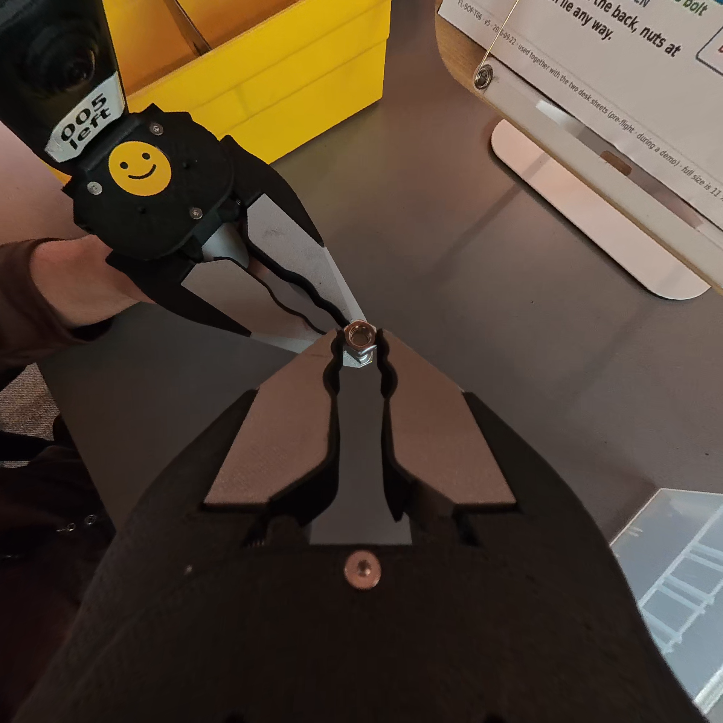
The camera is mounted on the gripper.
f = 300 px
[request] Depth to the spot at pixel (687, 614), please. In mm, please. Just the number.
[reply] 140
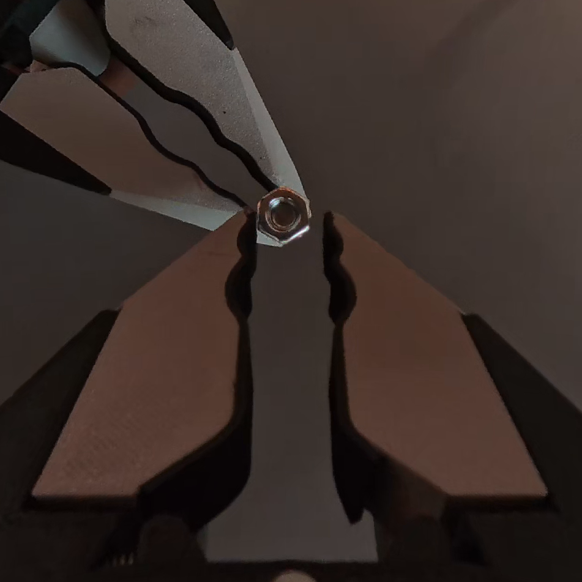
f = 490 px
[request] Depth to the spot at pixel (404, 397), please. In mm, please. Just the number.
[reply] 79
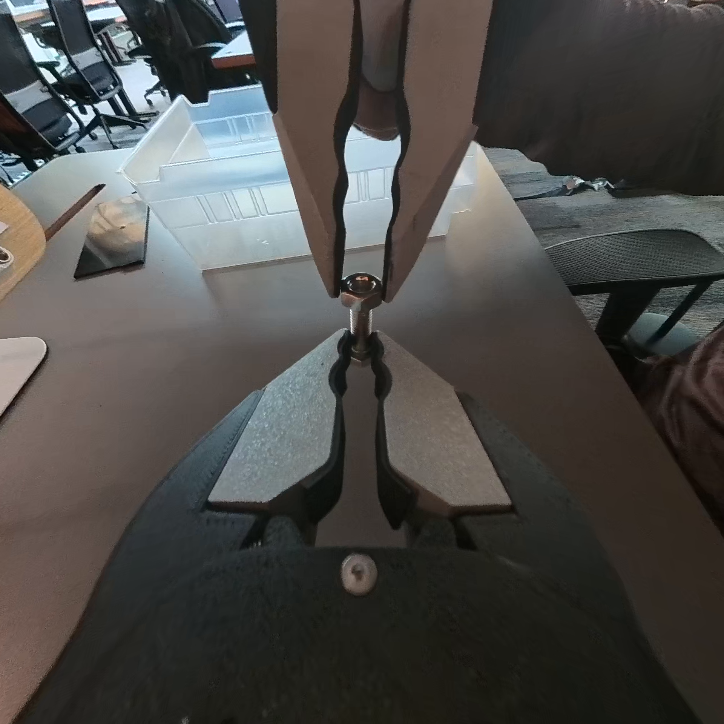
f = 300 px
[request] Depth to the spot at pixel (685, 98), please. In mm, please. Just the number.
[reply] 202
